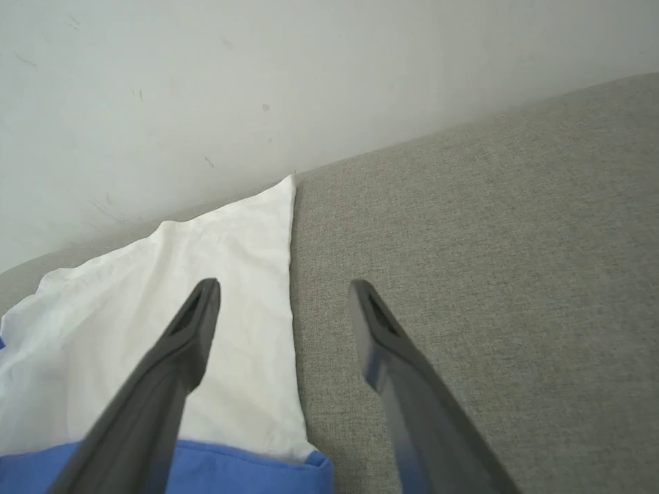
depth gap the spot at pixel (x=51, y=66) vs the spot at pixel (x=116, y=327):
11 centimetres
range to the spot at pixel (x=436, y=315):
22 centimetres
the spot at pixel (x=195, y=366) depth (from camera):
8 centimetres
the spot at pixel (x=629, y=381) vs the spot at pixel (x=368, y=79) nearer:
the spot at pixel (x=629, y=381)
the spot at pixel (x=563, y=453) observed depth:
16 centimetres
